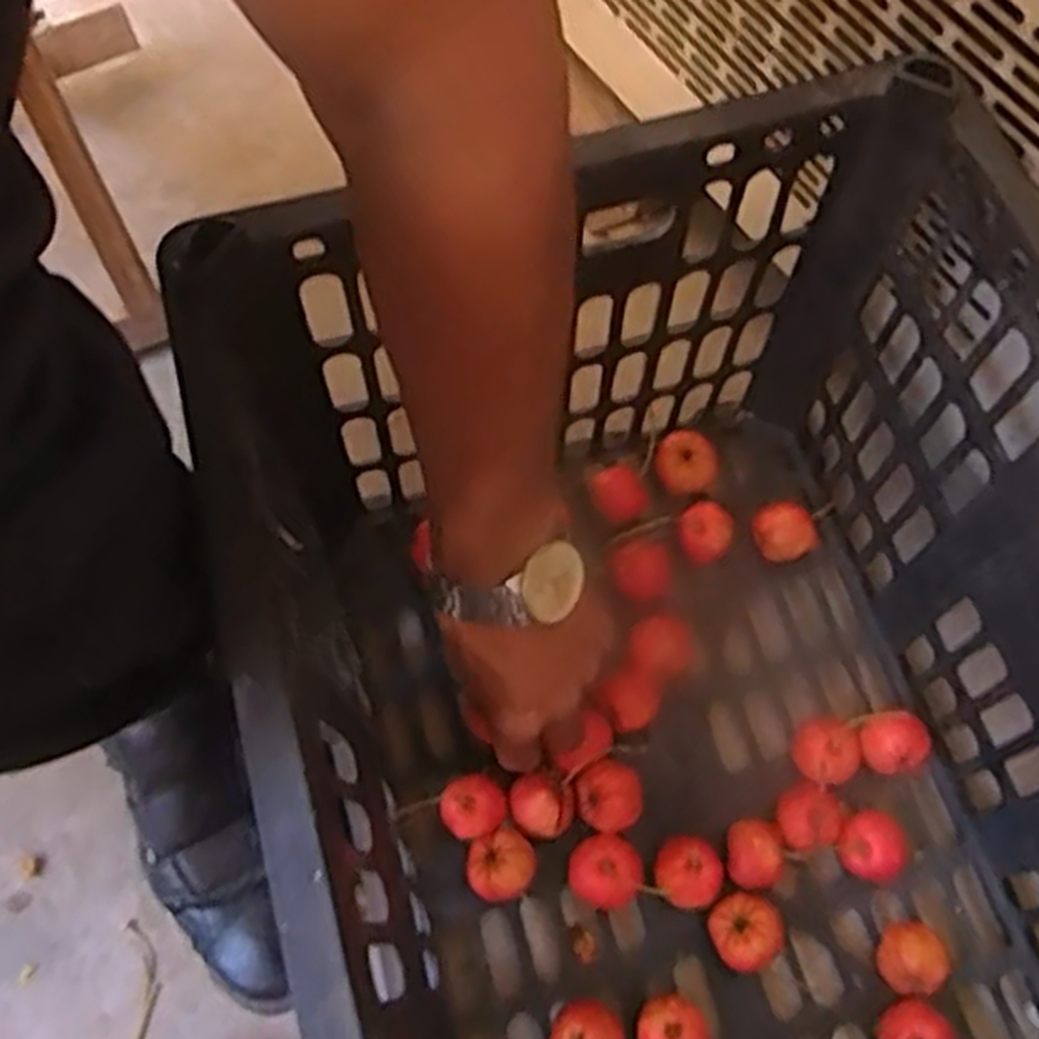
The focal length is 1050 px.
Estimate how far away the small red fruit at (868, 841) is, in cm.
53.8
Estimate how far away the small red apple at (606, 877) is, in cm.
54.0
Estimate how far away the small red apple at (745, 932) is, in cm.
51.9
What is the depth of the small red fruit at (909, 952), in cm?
51.4
